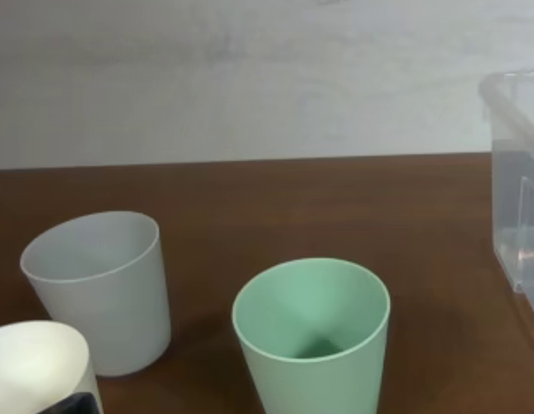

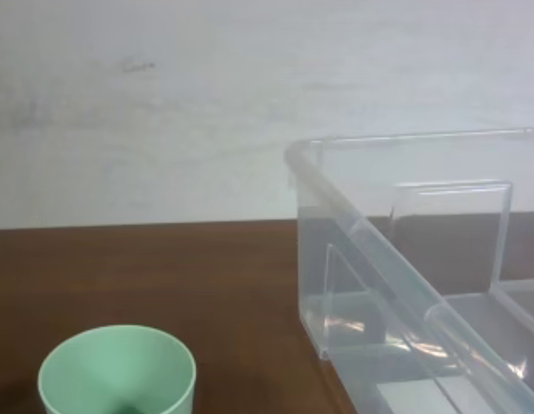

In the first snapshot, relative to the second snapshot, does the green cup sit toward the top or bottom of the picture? top
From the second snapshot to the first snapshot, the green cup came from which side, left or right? left
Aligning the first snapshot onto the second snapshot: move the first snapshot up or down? down
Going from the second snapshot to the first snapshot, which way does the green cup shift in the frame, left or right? right
